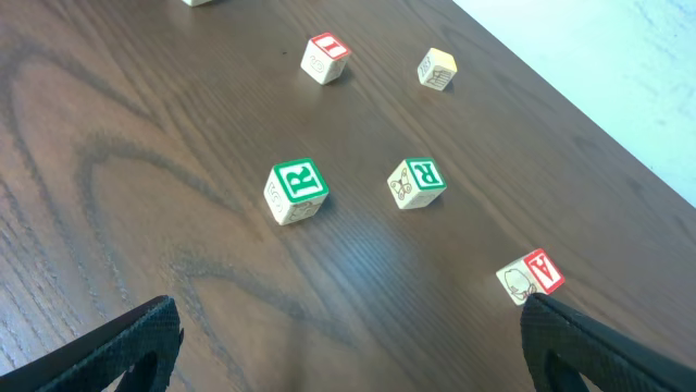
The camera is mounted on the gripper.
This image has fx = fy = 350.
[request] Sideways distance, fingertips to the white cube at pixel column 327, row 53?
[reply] About 0.7 in to the left, I think.
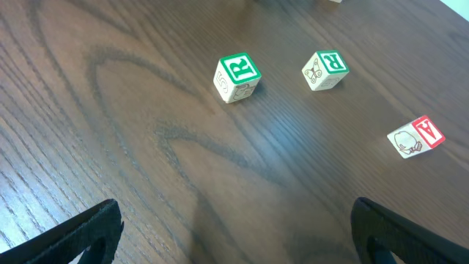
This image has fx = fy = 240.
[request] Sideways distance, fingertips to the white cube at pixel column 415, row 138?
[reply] About 7.1 in to the right, I think.
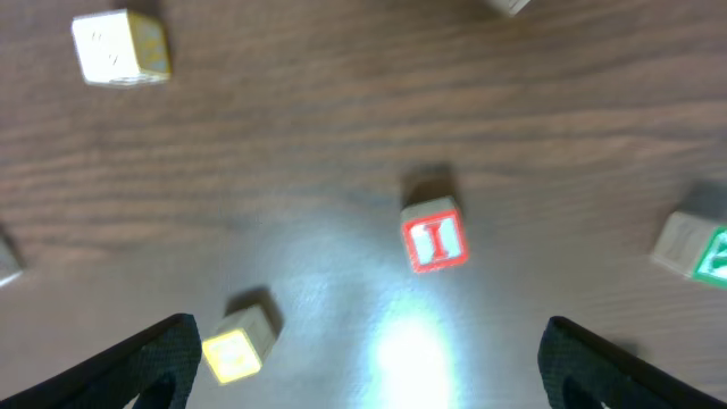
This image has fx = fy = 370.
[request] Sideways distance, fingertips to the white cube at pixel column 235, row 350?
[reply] About 3.1 in to the left, I think.
